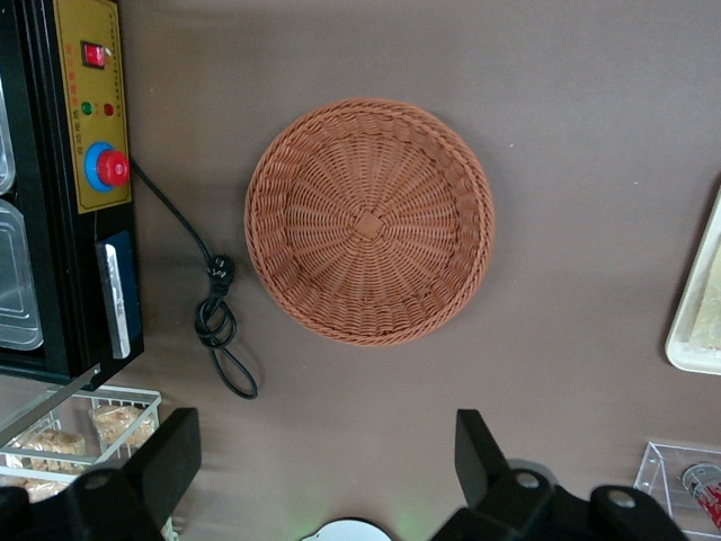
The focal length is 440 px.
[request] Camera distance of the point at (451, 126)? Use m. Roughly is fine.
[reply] 0.51m
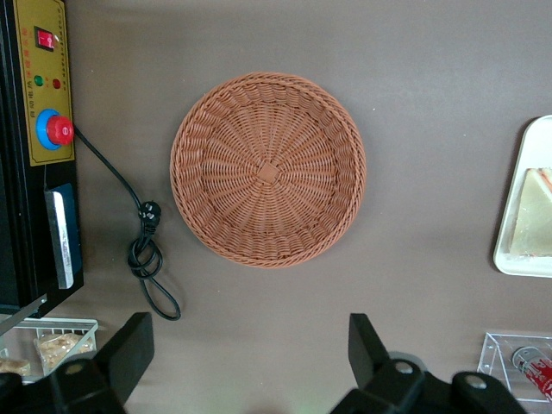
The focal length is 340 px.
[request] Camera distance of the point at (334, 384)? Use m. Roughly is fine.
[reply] 0.65m
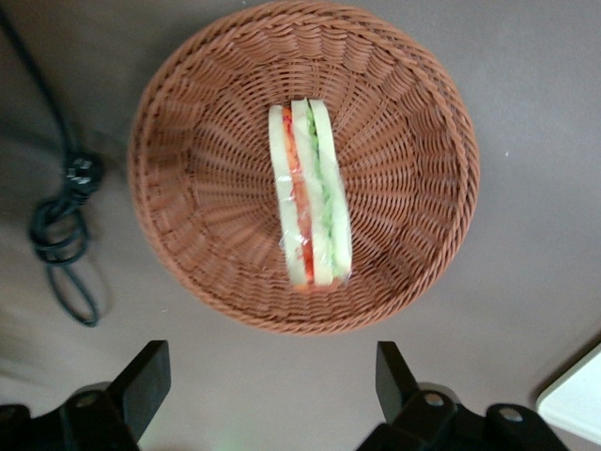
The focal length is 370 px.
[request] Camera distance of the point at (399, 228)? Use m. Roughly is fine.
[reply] 0.36m
